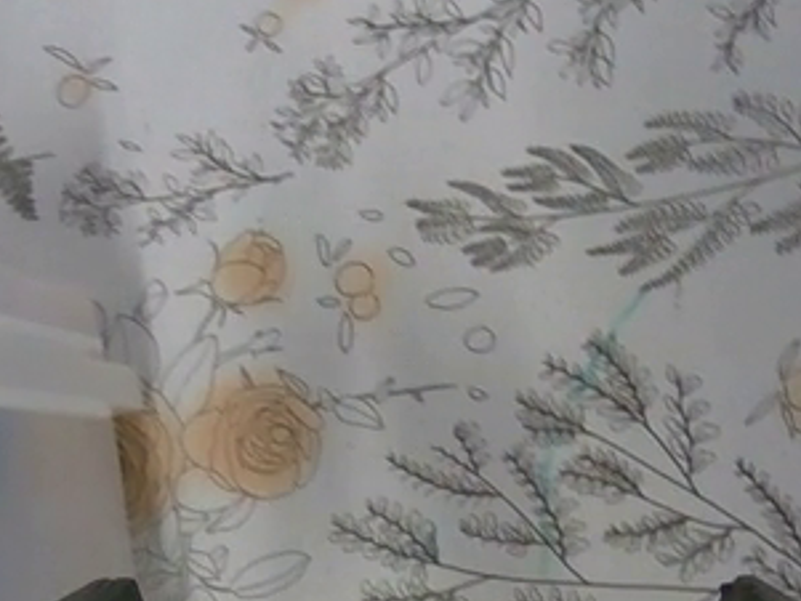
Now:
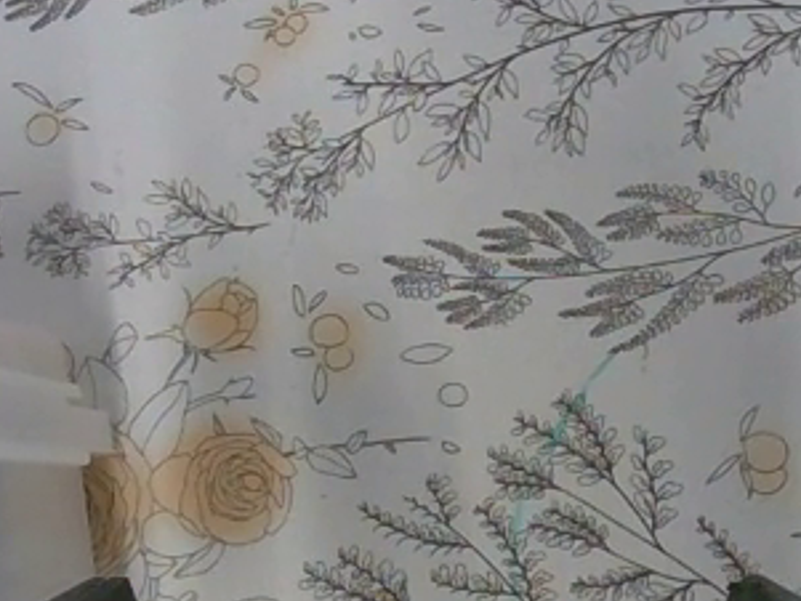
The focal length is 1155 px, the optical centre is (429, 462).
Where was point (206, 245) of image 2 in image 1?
[232, 199]
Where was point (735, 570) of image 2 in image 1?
[776, 516]
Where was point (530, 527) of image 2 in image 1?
[561, 474]
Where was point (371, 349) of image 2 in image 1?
[397, 296]
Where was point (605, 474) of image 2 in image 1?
[638, 417]
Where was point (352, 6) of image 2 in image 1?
out of view
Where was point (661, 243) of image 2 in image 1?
[693, 173]
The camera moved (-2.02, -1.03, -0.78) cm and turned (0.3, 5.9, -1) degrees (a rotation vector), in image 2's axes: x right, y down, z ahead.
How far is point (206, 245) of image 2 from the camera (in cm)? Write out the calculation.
Match in image 1: (232, 199)
Lens distortion: small
Without the rotation = (232, 199) rotated by (-0.3, -5.9, 1) degrees = (112, 195)
Parallax in x = 112 − 206 = -94 px
Pixels from centre = 112 − 429 = -317 px
Depth = (focal length × move right − pixels from centre × move ahead) ÷ parallax = (1155 × (-2.02) − (-317) × (-0.78)) ÷ (-94) = (-2333.1 − 247.26) ÷ (-94) = -2580.36 ÷ (-94) = 27.5 cm
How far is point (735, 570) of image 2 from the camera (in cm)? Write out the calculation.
Match in image 1: (776, 516)
Lens distortion: small
Without the rotation = (776, 516) rotated by (-0.3, -5.9, 1) degrees = (649, 526)
Parallax in x = 649 − 735 = -86 px
Pixels from centre = 649 − 429 = 220 px
Depth = (focal length × move right − pixels from centre × move ahead) ÷ parallax = (1155 × (-2.02) − 220 × (-0.78)) ÷ (-86) = (-2333.1 − (-171.6)) ÷ (-86) = -2161.5 ÷ (-86) = 25.1 cm
